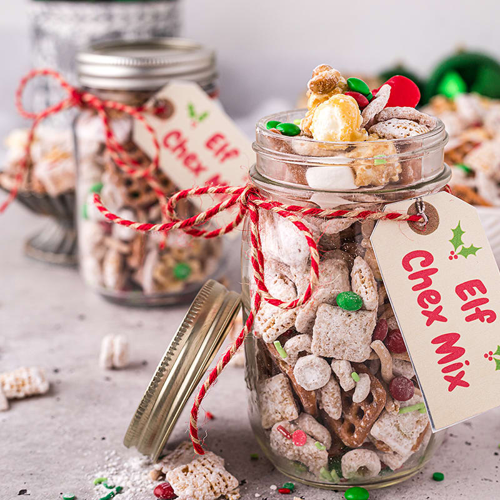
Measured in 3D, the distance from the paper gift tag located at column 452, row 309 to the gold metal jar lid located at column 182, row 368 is 12 centimeters.
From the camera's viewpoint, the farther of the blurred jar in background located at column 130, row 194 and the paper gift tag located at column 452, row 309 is the blurred jar in background.
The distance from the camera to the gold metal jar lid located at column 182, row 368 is 46 centimeters.
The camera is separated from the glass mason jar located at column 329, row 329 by 44 centimeters.
